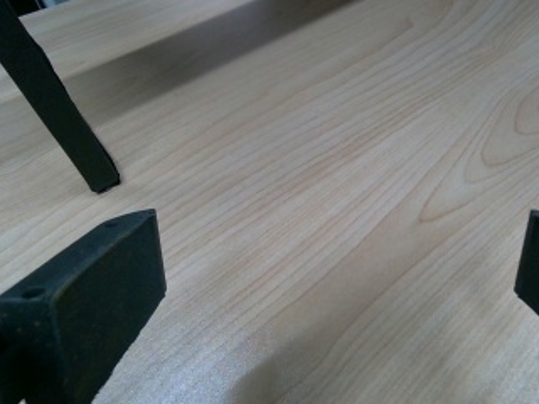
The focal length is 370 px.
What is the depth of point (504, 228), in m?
0.215
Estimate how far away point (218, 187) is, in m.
0.259
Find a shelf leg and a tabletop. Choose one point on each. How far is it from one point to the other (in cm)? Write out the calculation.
Shelf leg: pixel (53, 108), depth ≈ 22.2 cm
Tabletop: pixel (324, 169), depth ≈ 26.2 cm
Difference in the image plane ≈ 17.1 cm
Depth difference = 26.2 - 22.2 = 4.0 cm
Straight-line distance = √(difference in the image plane² + depth difference²) = √(17.1² + 4.0²) = 17.6 cm
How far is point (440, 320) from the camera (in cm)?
18.2
